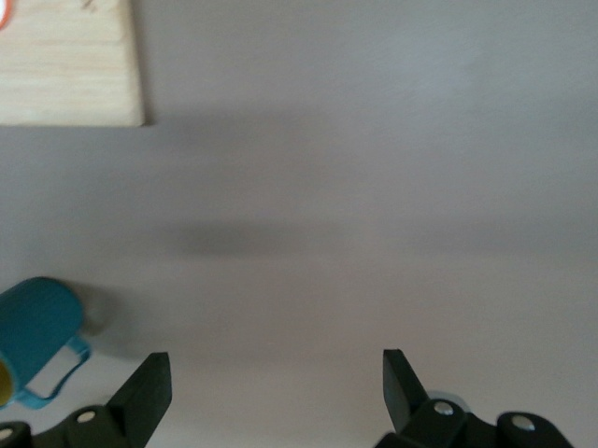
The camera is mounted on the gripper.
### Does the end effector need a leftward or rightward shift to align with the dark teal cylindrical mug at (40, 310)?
left

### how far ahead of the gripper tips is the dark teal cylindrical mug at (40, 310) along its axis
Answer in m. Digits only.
0.163

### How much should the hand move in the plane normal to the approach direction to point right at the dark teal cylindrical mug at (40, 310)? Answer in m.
0.226 left, 0.037 down

